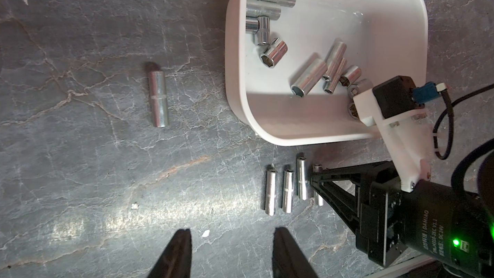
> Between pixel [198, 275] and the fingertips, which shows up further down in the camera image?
pixel [198, 275]
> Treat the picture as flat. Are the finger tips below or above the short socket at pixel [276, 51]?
below
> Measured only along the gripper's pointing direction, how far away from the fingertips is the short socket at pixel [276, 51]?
0.187 m
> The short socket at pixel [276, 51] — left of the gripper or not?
no
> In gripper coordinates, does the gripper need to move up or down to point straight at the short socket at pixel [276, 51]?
up
